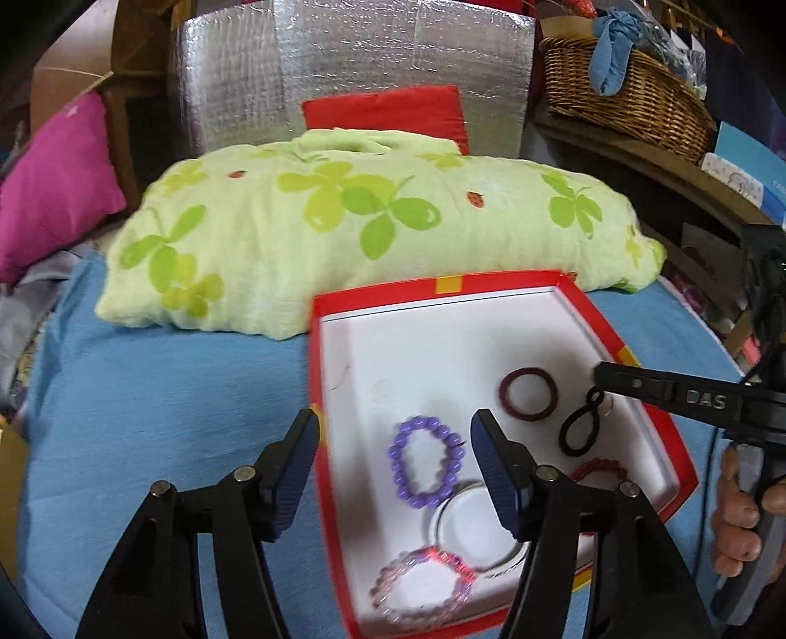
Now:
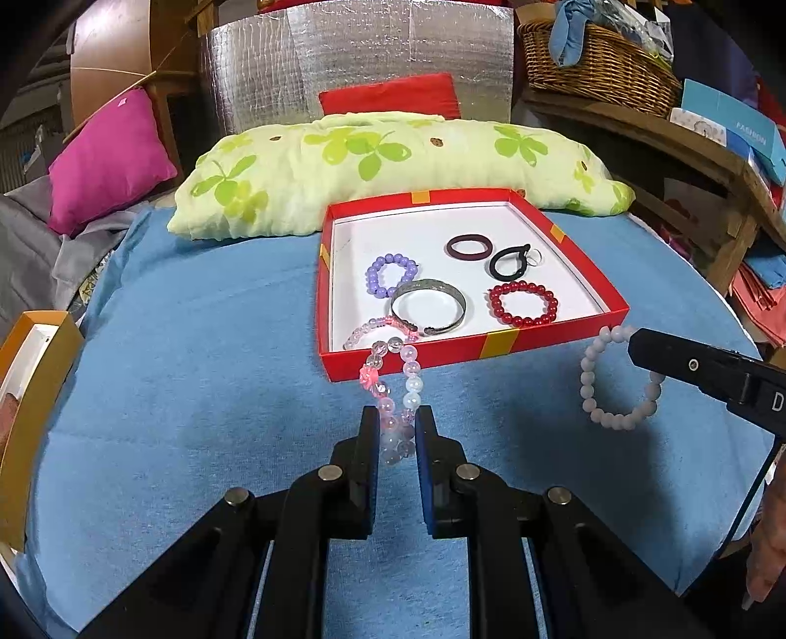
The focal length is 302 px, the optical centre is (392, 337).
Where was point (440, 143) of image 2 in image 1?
[480, 201]
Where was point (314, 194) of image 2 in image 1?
[291, 283]
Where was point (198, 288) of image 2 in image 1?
[141, 422]
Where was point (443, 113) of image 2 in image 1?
[451, 135]
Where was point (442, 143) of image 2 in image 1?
[483, 202]
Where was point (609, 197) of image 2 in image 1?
[652, 268]
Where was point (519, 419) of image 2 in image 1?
out of view
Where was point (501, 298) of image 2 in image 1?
hidden
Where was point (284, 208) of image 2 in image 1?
[246, 301]
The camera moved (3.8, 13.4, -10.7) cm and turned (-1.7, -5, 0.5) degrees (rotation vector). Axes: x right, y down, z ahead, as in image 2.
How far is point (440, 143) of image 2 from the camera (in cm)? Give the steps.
Match in image 1: (480, 201)
Lens distortion: too large to triangulate
Depth ≈ 35.9 cm
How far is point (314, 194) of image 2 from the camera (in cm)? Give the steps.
Match in image 1: (291, 283)
Lens distortion: too large to triangulate
Depth ≈ 35.7 cm
